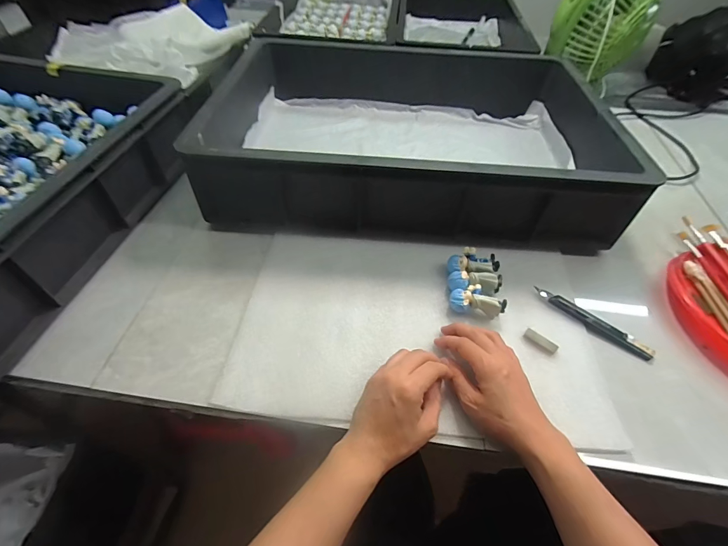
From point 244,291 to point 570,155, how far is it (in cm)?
55.4

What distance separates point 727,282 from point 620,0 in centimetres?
60.6

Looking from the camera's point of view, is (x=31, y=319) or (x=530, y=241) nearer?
(x=31, y=319)

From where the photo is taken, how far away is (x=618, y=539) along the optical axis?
10.57 inches

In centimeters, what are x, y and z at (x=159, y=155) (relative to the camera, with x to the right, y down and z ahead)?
(-30.8, -17.6, 54.5)

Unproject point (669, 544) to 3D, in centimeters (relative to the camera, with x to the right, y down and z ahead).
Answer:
(36.7, 32.6, 43.5)

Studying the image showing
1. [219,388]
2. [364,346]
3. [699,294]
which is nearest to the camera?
[219,388]

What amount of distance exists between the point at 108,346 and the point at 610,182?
607 mm

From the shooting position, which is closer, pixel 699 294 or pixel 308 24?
pixel 699 294

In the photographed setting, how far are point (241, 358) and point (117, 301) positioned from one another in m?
0.18

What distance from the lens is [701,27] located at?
29.09 inches

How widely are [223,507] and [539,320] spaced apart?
938 millimetres

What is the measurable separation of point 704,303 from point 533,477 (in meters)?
0.35

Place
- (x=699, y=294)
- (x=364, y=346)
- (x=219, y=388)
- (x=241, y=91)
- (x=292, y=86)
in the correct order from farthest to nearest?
1. (x=292, y=86)
2. (x=241, y=91)
3. (x=699, y=294)
4. (x=364, y=346)
5. (x=219, y=388)

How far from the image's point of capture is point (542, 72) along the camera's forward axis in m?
0.69

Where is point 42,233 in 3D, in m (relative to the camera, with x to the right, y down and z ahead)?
(-0.340, -0.041, 0.384)

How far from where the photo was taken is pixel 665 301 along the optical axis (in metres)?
0.46

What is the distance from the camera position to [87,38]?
31.40 inches

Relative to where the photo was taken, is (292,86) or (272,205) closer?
(272,205)

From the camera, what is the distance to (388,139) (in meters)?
0.68

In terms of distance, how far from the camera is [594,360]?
406 mm

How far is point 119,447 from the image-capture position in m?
0.74

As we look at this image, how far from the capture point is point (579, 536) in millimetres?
282
